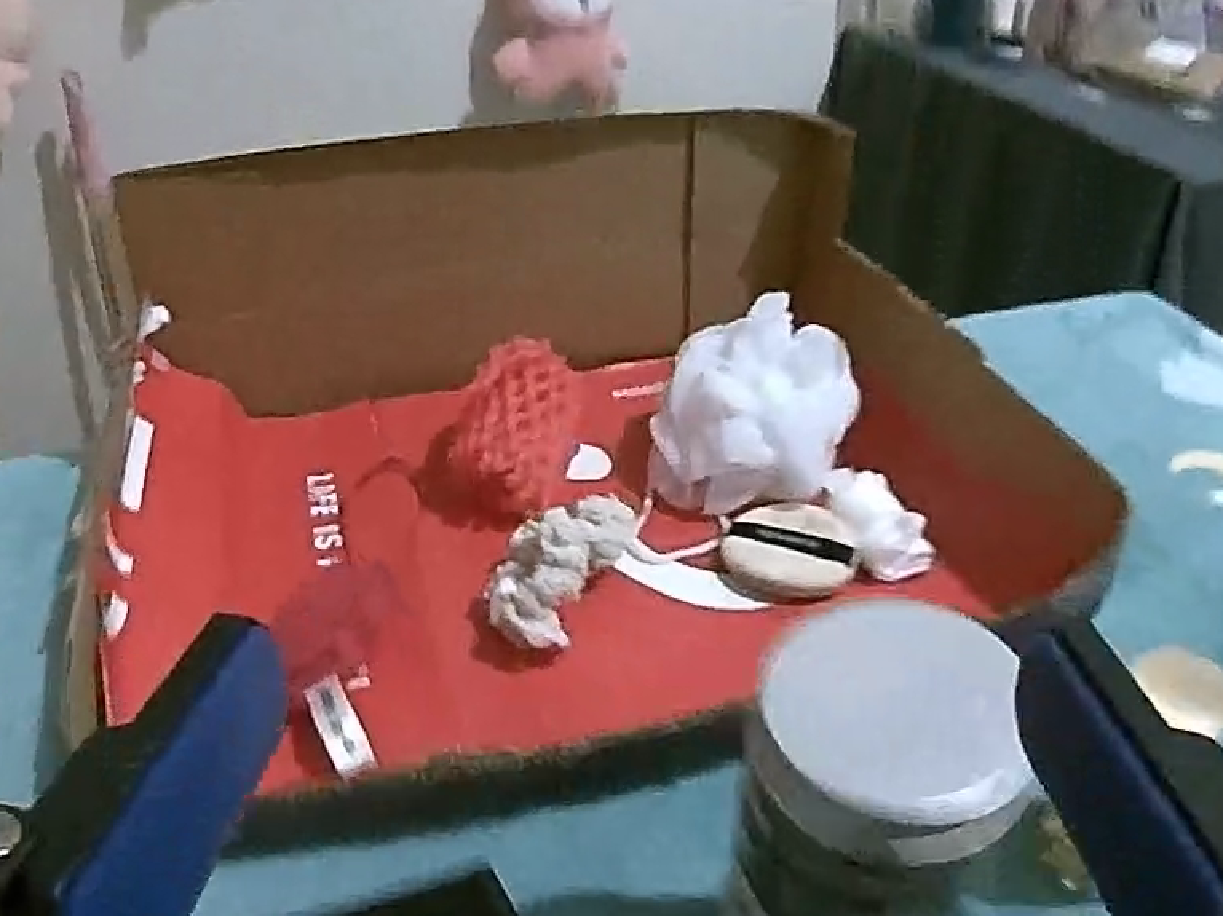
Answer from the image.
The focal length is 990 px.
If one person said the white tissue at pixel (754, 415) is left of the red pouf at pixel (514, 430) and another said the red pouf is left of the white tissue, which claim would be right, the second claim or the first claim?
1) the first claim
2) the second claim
2)
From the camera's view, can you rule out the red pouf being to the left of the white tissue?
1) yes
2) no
2)
